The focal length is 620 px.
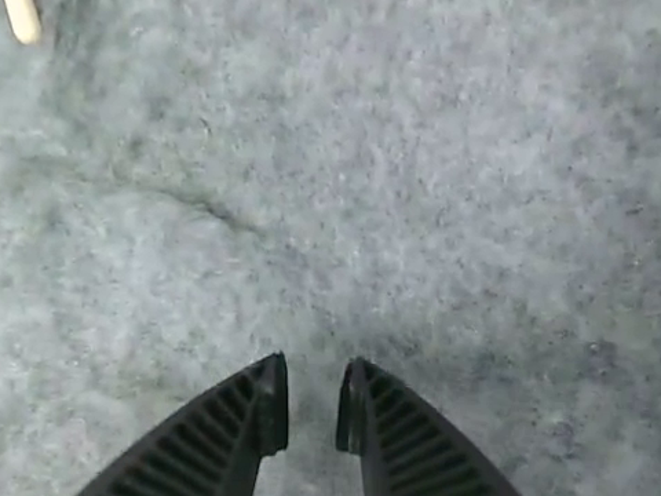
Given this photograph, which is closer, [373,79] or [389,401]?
[389,401]

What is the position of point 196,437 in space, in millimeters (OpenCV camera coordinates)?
(-22, 31, 100)

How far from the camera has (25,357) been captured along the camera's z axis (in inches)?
5.46

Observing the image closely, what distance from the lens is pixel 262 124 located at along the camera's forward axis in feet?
0.476

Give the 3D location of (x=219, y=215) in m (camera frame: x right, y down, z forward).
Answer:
(-0.025, -0.007, 0.142)

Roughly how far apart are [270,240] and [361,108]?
1.45 inches

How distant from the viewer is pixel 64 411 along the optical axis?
0.137 metres

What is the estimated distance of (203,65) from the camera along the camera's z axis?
0.482 ft

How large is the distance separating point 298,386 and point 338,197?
0.043 meters

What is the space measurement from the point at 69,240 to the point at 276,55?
0.064 m

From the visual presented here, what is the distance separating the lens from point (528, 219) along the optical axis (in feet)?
0.464

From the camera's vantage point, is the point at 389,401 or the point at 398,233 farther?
the point at 398,233

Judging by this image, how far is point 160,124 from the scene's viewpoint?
0.145 meters

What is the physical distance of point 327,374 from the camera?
137 millimetres

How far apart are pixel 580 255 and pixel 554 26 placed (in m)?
0.052

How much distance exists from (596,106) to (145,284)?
109 mm

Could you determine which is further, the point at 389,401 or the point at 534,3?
the point at 534,3

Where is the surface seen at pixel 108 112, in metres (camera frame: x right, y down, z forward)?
(-0.052, -0.031, 0.145)

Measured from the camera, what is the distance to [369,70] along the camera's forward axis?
0.146m

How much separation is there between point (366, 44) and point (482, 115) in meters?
0.031

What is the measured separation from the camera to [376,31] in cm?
14.7
